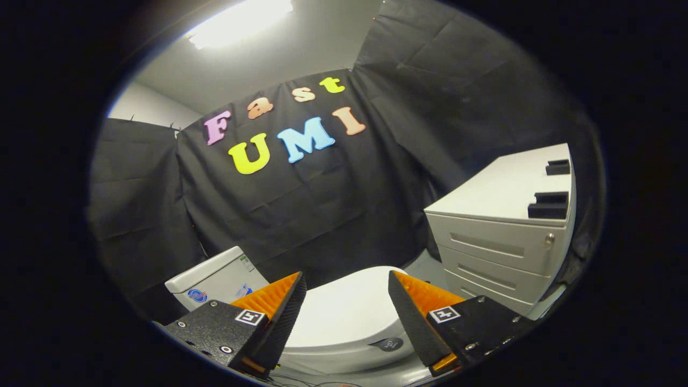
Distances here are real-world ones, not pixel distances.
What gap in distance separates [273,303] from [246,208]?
1.112m

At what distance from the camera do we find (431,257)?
1007 millimetres

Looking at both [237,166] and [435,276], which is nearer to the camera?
[435,276]

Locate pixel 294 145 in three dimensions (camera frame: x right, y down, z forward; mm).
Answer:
(-381, -438, 1123)

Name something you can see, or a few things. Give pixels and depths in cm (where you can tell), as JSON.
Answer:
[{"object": "white cistern", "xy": [215, 281], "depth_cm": 31.5}, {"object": "white toilet lid", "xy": [346, 315]}, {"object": "small dark round sticker", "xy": [391, 343]}, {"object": "white drawer cabinet", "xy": [505, 226]}, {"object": "black cloth wall", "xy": [301, 204], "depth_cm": 107.4}]

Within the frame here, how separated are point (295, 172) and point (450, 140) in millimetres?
960

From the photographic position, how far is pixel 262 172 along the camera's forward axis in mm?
1061

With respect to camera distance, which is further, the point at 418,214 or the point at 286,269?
the point at 418,214

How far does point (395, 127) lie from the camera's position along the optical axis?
1.067 metres

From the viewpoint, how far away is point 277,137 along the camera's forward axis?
1112 mm

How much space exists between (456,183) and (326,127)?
3.187ft

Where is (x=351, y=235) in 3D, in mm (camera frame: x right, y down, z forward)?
(9, 252, 1101)

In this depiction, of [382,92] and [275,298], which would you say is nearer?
[275,298]

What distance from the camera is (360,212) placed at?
1130 mm

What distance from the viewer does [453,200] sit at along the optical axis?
36.1cm

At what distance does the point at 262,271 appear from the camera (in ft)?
3.177

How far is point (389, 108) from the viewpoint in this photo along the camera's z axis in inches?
42.46

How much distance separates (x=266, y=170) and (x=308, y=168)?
292 mm
